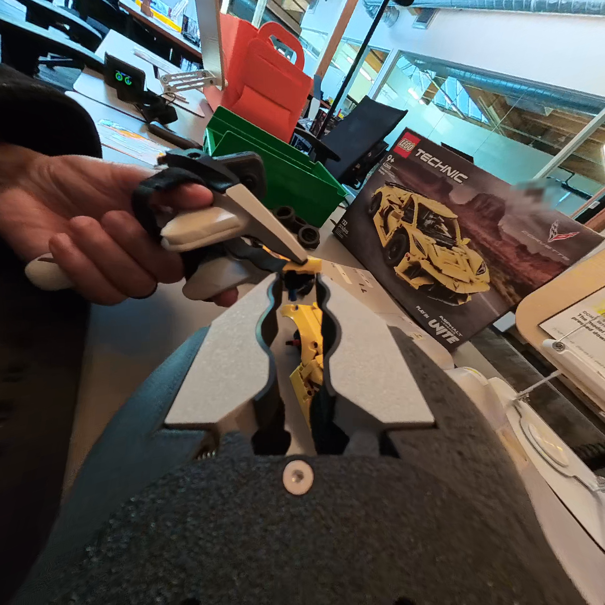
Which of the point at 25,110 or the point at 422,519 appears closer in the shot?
the point at 422,519

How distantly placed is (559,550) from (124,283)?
18.65 inches

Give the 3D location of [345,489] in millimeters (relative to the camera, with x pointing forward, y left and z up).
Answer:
(48, -8, -35)

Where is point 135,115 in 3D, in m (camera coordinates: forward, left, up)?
(0.548, 0.359, 0.403)

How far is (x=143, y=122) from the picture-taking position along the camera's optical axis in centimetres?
54.6

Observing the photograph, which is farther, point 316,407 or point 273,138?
point 273,138

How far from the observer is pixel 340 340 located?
8.8 centimetres

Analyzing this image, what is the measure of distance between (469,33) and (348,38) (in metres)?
2.380

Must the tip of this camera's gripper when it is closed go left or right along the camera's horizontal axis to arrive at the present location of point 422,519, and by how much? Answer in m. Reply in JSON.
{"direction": "right", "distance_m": 0.022}

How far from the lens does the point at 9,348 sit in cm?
14.2

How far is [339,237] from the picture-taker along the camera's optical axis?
0.629 metres

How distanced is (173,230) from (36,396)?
11.4cm

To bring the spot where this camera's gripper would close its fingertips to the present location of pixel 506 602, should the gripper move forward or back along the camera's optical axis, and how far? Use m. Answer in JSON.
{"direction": "back", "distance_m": 0.116}

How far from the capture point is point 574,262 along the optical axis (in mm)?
363

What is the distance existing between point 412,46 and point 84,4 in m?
4.862

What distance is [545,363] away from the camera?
2.978 meters

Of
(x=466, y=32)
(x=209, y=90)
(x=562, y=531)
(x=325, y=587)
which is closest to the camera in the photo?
(x=325, y=587)

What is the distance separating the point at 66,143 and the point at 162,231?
0.154 m

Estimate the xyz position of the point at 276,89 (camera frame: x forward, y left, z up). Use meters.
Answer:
(0.865, 0.089, 0.727)

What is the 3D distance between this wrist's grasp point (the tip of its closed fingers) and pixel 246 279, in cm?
3.9

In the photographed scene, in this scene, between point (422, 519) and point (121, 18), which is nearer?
point (422, 519)

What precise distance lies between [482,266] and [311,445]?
413mm

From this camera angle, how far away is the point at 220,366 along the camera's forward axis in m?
0.078

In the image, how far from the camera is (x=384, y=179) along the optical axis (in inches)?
21.63

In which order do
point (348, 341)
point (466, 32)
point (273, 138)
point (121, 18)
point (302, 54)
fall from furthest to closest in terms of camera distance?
point (466, 32) > point (121, 18) > point (302, 54) > point (273, 138) > point (348, 341)

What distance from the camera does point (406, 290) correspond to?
1.704 feet

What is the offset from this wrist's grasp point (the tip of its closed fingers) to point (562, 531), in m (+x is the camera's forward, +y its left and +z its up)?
(0.132, -0.293, -0.271)
